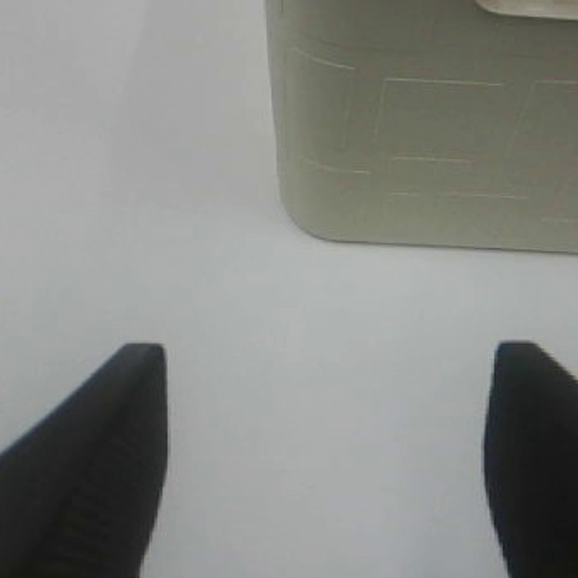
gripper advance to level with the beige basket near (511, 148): 9.2 inches
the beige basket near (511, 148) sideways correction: Right by 3.3 inches
